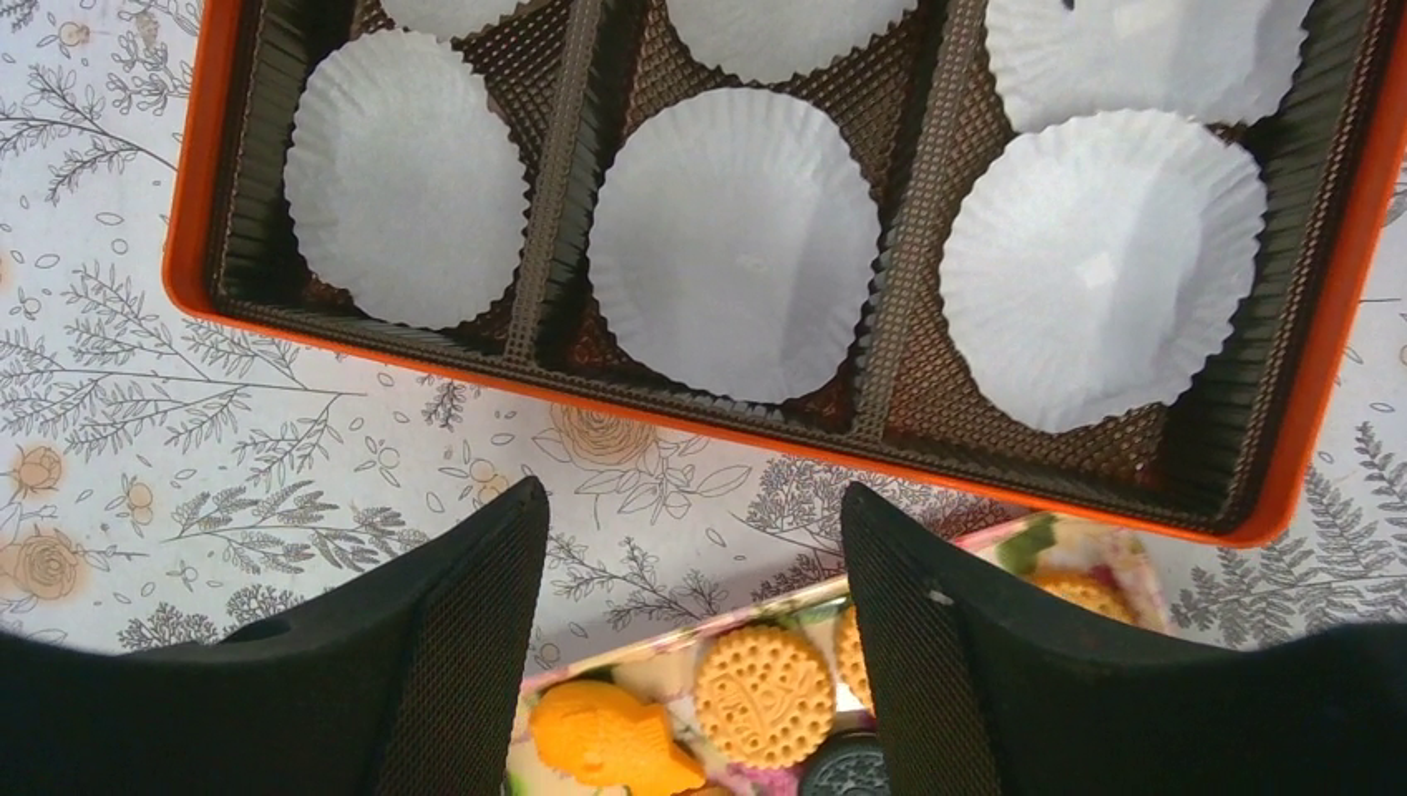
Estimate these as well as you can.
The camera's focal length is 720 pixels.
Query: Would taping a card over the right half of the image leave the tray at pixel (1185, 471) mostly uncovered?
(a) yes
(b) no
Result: b
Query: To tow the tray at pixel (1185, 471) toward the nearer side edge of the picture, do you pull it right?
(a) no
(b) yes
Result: b
